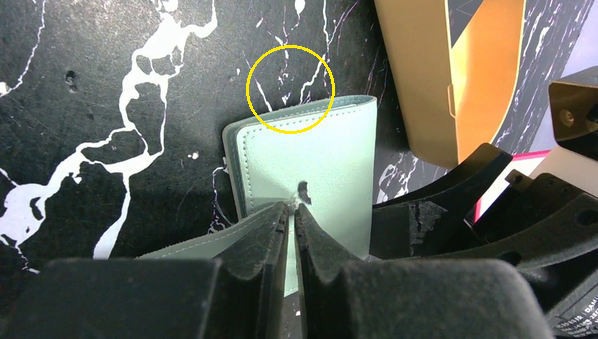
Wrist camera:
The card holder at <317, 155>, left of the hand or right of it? Confirmed: right.
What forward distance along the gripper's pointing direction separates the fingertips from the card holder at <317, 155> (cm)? Approximately 1.8 centimeters.
